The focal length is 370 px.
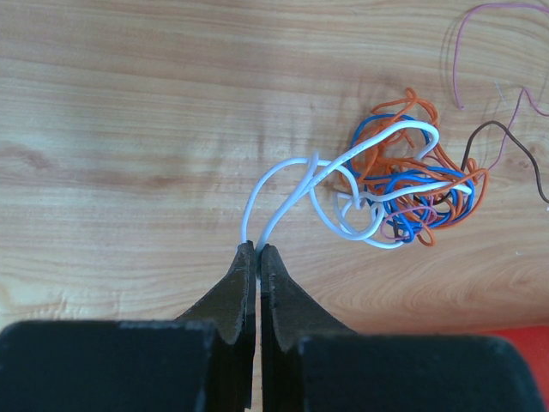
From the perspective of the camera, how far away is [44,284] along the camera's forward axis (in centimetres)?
18.4

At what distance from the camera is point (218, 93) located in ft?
0.585

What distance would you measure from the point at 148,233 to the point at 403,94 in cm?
15.9

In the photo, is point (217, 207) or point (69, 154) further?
point (217, 207)

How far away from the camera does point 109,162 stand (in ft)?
0.570

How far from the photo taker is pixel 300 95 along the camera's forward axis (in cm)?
19.2

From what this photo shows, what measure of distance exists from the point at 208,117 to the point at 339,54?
7.4 centimetres

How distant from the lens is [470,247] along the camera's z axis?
27.4cm

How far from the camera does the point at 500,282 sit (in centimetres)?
30.0

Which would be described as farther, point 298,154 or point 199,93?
point 298,154

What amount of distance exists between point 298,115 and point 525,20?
148 millimetres

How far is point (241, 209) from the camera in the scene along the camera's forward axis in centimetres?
20.4

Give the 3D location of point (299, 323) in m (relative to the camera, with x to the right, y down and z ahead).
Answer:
(0.005, 0.024, 0.077)

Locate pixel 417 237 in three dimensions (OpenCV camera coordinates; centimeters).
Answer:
(9.5, 2.1, 25.1)

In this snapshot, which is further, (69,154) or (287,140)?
(287,140)

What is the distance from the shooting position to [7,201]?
0.165 metres

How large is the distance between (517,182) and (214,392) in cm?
29.1

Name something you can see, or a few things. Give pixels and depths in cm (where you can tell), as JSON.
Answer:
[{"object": "wooden table", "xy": [63, 129], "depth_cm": 16.2}, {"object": "white cable", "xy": [310, 167]}]
